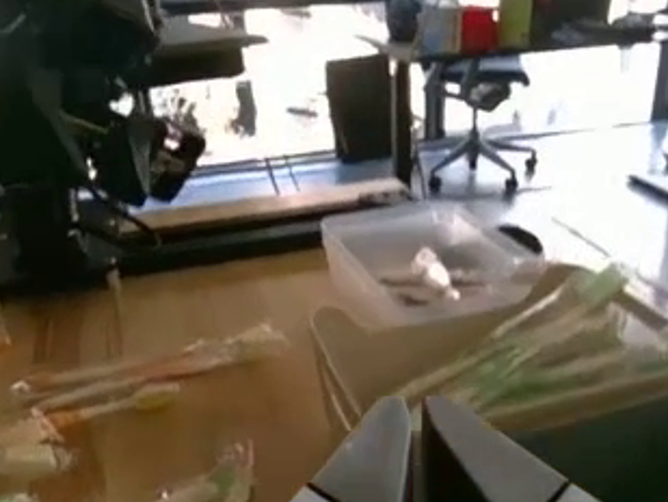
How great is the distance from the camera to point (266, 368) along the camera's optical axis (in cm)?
51.4

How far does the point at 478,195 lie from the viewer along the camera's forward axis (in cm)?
329.0

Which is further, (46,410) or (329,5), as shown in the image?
(329,5)

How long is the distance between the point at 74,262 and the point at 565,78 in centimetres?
383.7

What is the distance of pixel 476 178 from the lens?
3.525 metres

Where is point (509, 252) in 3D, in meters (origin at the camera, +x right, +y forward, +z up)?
(0.140, 0.559, -0.001)

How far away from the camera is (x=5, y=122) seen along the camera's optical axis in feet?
1.302

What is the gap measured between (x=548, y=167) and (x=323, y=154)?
1.182 metres

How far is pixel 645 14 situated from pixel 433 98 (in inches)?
47.49

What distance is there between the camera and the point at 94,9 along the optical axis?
0.428 m

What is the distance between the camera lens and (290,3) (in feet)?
11.422

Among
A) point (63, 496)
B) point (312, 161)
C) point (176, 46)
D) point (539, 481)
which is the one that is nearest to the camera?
point (539, 481)

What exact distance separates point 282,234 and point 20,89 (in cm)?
35.6

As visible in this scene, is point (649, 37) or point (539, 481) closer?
point (539, 481)

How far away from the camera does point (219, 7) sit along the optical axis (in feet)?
11.288

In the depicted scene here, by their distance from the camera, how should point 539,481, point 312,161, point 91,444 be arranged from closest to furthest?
point 539,481
point 91,444
point 312,161

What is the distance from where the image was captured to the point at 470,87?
313.3 cm

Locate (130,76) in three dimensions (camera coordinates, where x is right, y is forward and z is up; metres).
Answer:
(-0.133, 0.474, 0.113)

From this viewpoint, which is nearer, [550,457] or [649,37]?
[550,457]

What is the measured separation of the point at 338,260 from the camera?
565 millimetres

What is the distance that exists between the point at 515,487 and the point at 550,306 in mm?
375

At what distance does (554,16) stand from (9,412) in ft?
7.757

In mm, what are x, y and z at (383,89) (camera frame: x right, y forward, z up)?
(248, 3523, 786)
